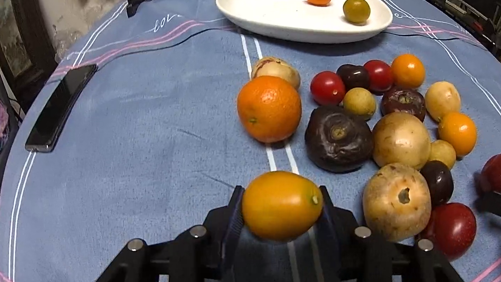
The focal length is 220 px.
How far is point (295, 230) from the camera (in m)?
0.093
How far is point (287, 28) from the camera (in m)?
0.192
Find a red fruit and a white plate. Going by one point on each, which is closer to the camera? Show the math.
Red fruit: at (327, 86), depth ≈ 15.8 cm
White plate: at (272, 6), depth ≈ 29.0 cm
Compare the depths: 15.8 < 29.0
Closer to the camera: red fruit
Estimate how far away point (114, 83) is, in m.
0.198
